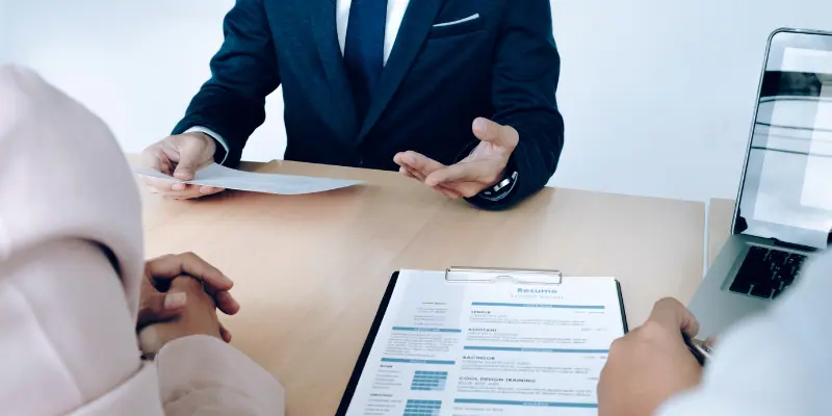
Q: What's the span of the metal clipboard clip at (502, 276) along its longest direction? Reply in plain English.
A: Measured end to end, the metal clipboard clip at (502, 276) is approximately 4.8 inches.
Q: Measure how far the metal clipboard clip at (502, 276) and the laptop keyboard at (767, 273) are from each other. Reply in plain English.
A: The actual distance between the metal clipboard clip at (502, 276) and the laptop keyboard at (767, 273) is close to 10.8 inches.
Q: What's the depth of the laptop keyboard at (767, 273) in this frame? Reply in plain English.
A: In this image, the depth of the laptop keyboard at (767, 273) is roughly 45.7 inches.
